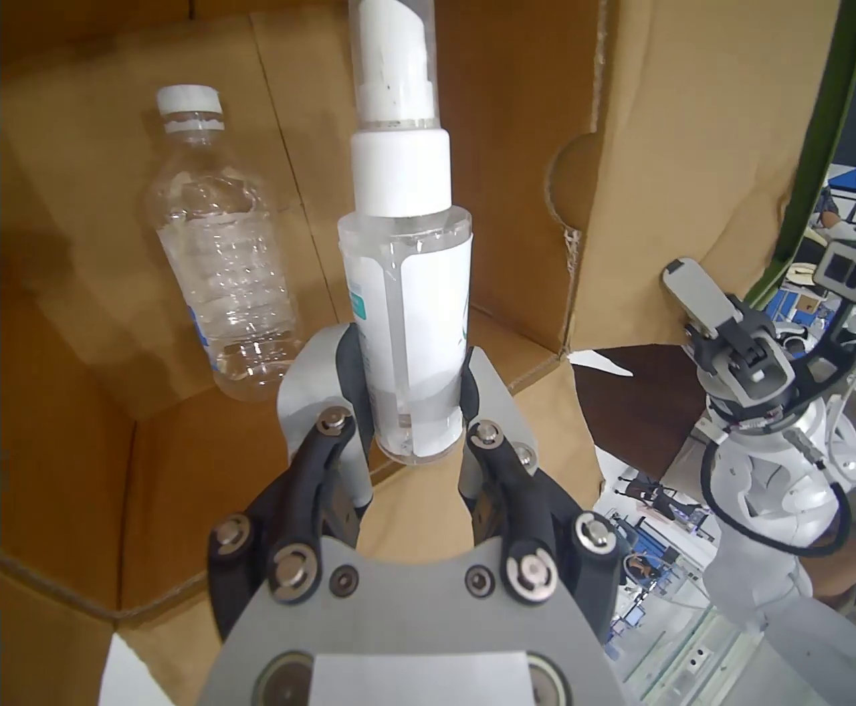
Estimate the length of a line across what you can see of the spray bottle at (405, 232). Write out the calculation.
Physical span ≈ 3.9 cm
Opposite edges: (338, 232), (473, 232)
Span in pixels = 473 − 338 = 135 px
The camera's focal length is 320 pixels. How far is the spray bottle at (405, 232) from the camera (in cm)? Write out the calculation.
Depth = focal length × physical span ÷ span in pixels = 320 × 3.9 ÷ 135 = 9.2 cm
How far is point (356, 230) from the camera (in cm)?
8.6
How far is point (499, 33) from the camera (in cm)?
15.5
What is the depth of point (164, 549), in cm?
15.1
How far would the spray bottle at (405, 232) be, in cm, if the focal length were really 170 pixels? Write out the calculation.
Depth = focal length × physical span ÷ span in pixels = 170 × 3.9 ÷ 135 = 4.9 cm
